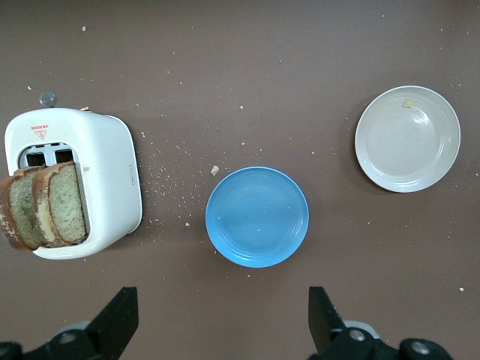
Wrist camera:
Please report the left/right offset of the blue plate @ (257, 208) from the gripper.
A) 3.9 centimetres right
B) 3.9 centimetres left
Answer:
A)
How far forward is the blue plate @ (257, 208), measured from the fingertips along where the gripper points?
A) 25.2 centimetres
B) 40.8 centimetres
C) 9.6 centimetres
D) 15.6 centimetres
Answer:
B)
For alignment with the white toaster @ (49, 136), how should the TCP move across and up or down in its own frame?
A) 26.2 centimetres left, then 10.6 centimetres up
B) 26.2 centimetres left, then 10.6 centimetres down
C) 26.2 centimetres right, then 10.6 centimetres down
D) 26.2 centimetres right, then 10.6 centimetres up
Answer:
A)
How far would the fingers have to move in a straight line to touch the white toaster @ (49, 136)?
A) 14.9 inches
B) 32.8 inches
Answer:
A)
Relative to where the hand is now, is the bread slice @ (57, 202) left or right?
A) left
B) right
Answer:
A)
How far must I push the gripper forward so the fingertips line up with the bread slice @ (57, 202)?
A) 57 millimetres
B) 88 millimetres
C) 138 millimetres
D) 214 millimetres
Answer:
D)
